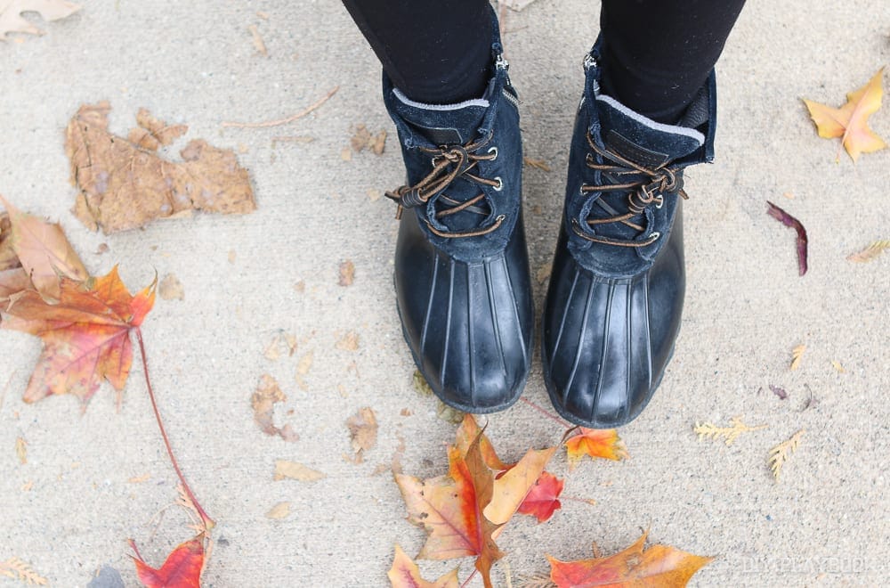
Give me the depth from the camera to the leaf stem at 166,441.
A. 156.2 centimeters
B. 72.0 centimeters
B
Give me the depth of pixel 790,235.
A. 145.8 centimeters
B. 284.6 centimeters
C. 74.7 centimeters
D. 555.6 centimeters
C
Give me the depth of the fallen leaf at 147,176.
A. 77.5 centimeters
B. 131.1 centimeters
A
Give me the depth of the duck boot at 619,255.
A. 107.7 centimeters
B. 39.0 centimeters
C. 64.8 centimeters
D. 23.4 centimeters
C
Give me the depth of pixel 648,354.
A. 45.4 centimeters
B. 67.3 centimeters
B
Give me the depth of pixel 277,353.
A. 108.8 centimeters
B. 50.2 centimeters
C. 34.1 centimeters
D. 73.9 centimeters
D
